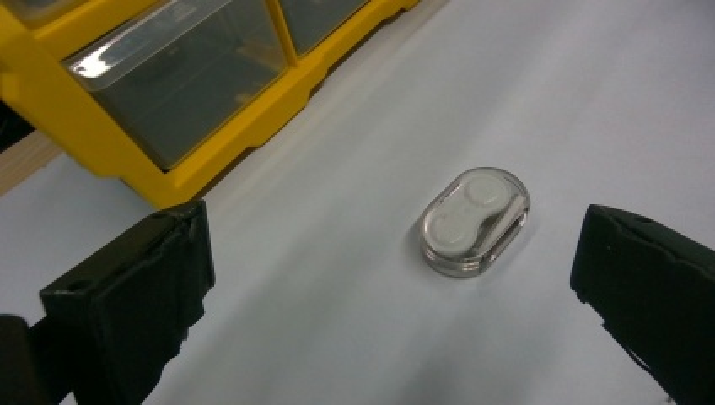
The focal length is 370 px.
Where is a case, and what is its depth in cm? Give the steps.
Pixel: (476, 221)
Opposite edges: (430, 263), (516, 177)
Apparent size = √((516 − 430)² + (263 − 177)²) = 122 px
Actual size ≈ 6.5 cm
Distance from the camera = focal length × actual size / apparent size = 370 × 6.5 / 122 = 19.7 cm
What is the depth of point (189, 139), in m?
0.227
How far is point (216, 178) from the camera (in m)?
0.253
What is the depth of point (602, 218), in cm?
7.9
